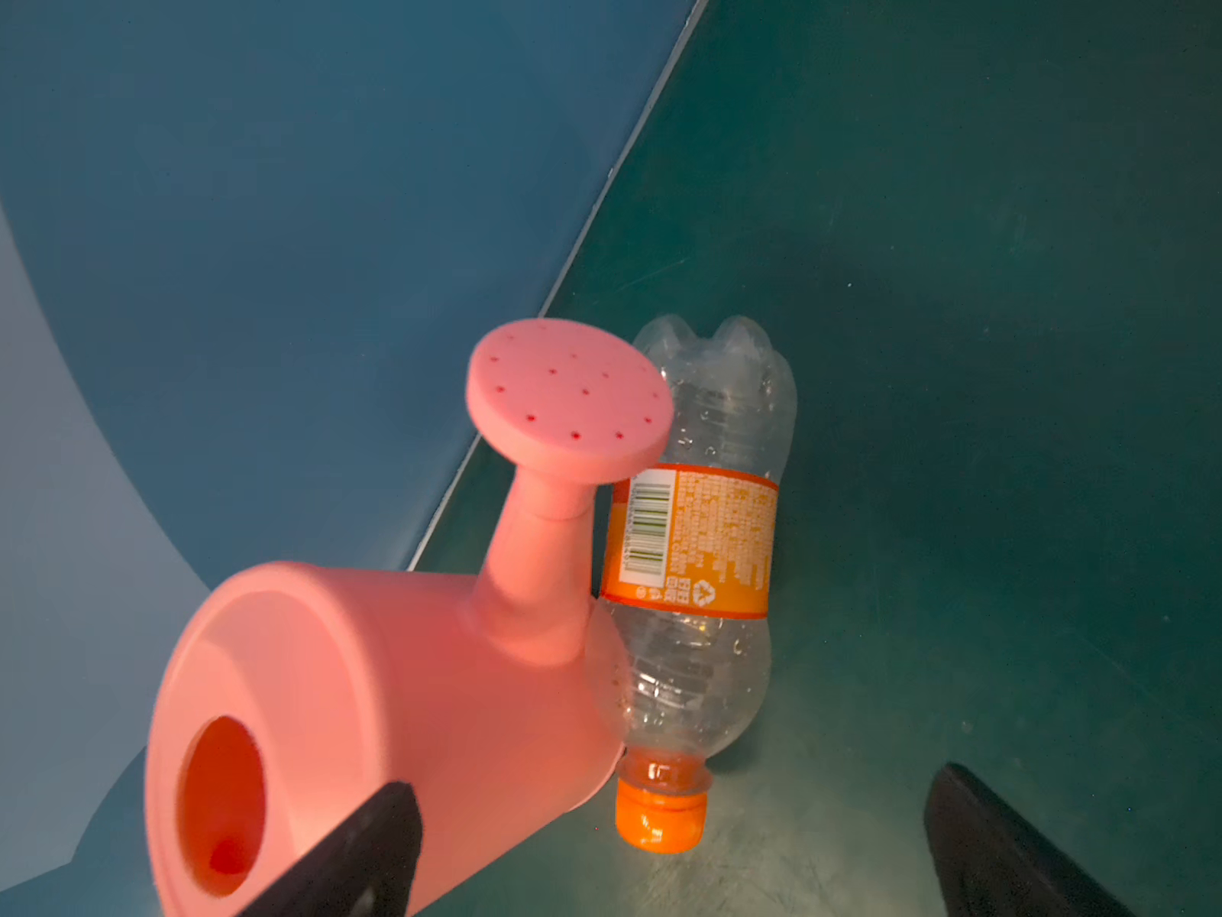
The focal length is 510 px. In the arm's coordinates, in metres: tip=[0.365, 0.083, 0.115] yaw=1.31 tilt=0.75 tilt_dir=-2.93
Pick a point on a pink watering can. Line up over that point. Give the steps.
Pink watering can: at (344, 682)
Where the gripper would land: (742, 716)
Error right in the picture ≈ -0.070 m
Error up in the picture ≈ 0.017 m
Picture right, in the arm's axes = (cos(yaw), sin(yaw)) = (cos(1.31), sin(1.31)) = (0.258, 0.966)
Picture up, in the arm's axes = (-sin(yaw), cos(yaw)) = (-0.966, 0.258)
Move = error right × picture right + error up × picture up = -0.070 × (0.258, 0.966) + 0.017 × (-0.966, 0.258) = (-0.034, -0.063) m
New position = tip + move = (0.365, 0.083) + (-0.034, -0.063) = (0.331, 0.020) m
Length of the move = √((-0.034)² + (-0.063)²) = 0.072 m
Lined up to begin with (within 0.02 m)? 0.072 ≥ 0.02, so no
